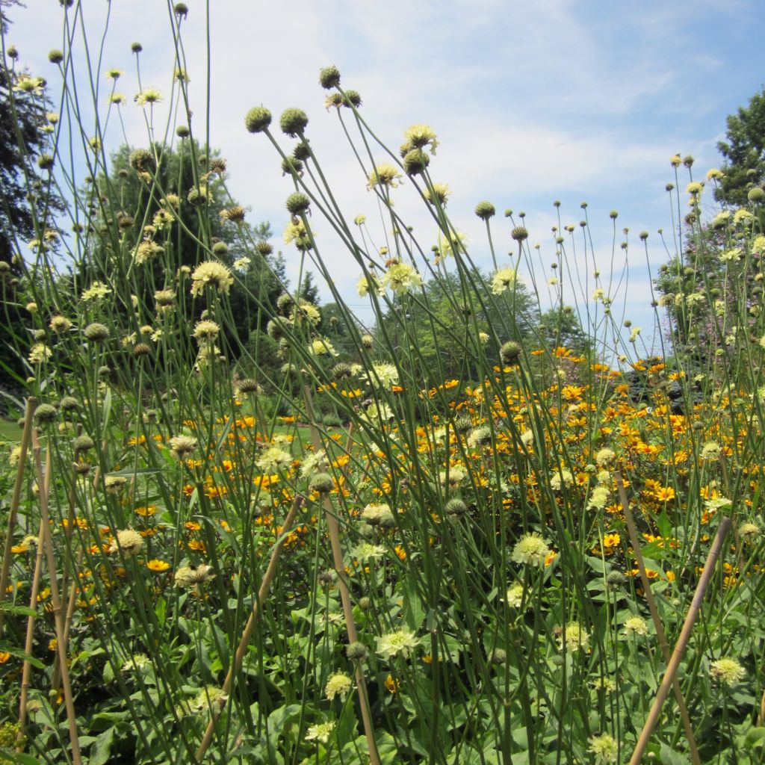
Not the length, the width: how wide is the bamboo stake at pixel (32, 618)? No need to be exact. 1 centimetre
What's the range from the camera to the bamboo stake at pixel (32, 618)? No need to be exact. 231 centimetres
